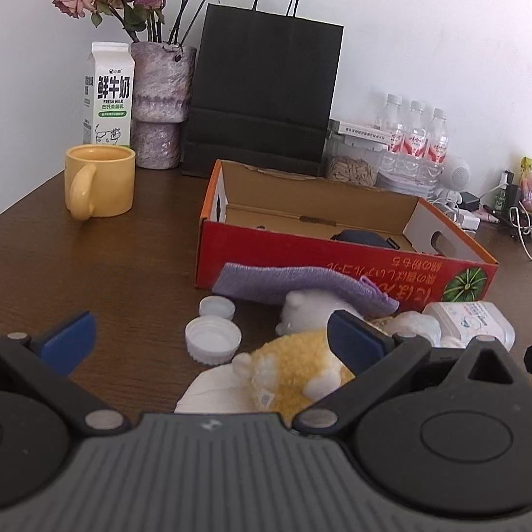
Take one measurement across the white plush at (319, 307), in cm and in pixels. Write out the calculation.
Real size: about 5.3 cm
Edges: (279, 314), (348, 303)
Size in pixels = sqrt((348 - 279)^2 + (314 - 303)^2) = 70 px
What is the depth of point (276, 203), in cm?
53.1
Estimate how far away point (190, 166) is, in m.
0.678
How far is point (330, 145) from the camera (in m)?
0.649
